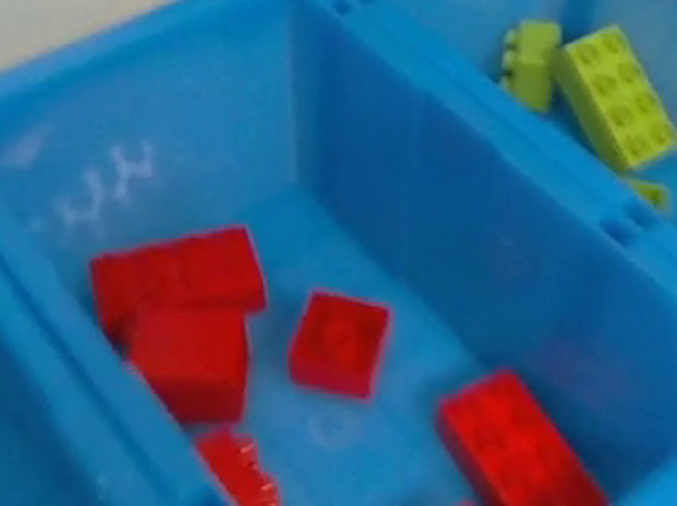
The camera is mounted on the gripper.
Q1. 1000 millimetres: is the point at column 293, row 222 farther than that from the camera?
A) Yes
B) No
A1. B

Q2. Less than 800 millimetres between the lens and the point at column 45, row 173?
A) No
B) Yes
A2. B

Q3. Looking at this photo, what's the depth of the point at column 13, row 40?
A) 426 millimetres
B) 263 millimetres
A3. A

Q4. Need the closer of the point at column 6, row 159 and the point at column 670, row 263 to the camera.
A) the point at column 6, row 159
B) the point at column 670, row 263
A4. B

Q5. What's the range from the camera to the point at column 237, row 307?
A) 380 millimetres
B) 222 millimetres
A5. A

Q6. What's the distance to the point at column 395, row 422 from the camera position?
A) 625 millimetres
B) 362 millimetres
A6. B

